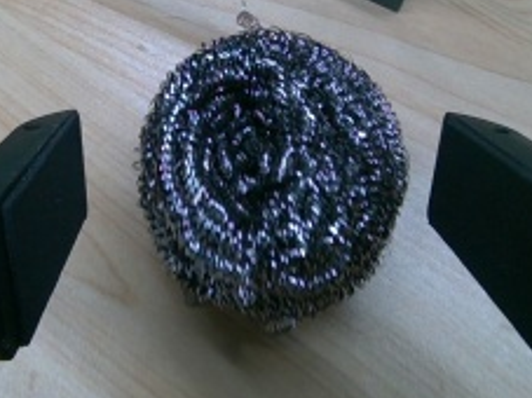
need width of the scourer @ [275, 176]
[centimetres] No need to be exact. Write numbers in words. -> six centimetres
